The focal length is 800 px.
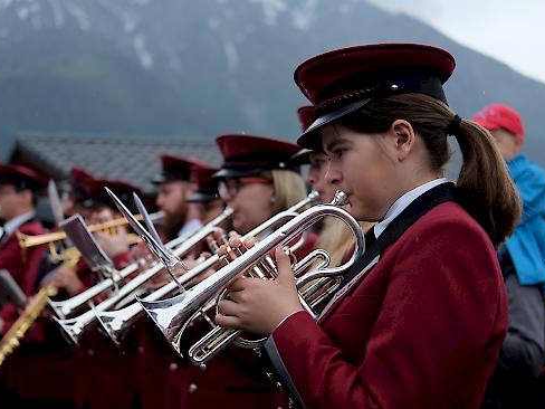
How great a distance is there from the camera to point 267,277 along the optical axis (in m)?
2.39

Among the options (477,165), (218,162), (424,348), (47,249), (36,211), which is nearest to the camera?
(424,348)

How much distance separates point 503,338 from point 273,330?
628 millimetres

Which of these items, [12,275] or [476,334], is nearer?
[476,334]

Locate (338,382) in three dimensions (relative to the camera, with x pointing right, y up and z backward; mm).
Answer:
(168, -452, -2049)

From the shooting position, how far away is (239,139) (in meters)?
4.76

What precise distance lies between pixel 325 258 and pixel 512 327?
1.85m

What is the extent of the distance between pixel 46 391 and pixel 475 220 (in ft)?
16.0

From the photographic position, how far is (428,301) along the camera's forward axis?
6.67 ft

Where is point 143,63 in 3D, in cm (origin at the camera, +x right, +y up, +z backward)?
(-830, 910, -5152)

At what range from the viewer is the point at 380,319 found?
82.3 inches

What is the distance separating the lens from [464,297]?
204 centimetres

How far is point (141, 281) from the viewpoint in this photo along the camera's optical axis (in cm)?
446

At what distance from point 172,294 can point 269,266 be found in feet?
4.68

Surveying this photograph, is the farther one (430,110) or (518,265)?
(518,265)

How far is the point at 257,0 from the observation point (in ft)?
137

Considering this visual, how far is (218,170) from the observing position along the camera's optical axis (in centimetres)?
517

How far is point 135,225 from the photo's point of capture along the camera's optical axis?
2.57 meters

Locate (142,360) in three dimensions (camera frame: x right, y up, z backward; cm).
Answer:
(-86, -103, -531)

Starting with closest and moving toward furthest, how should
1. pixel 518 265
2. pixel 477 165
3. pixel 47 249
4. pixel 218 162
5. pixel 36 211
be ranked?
1. pixel 477 165
2. pixel 518 265
3. pixel 47 249
4. pixel 36 211
5. pixel 218 162

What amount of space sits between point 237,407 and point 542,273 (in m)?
1.74

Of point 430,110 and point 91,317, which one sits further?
point 91,317

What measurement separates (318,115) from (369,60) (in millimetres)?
237
